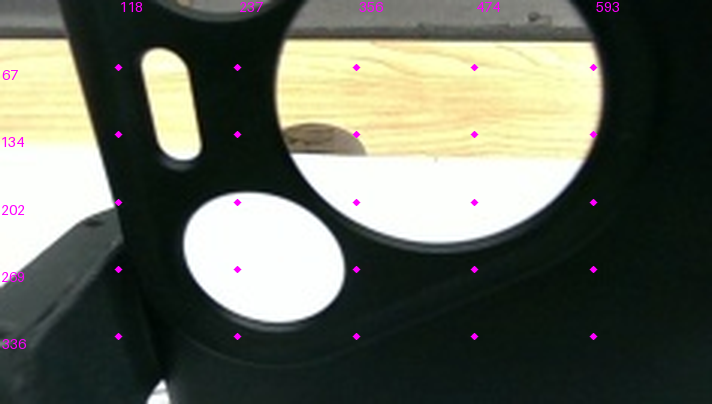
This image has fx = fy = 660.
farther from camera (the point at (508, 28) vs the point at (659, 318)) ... the point at (508, 28)
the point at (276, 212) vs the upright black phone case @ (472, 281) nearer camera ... the upright black phone case @ (472, 281)
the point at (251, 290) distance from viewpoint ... 8.1 in
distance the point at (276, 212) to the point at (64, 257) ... 5.9 in
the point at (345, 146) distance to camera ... 10.6 in
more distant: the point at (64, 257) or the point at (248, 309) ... the point at (248, 309)
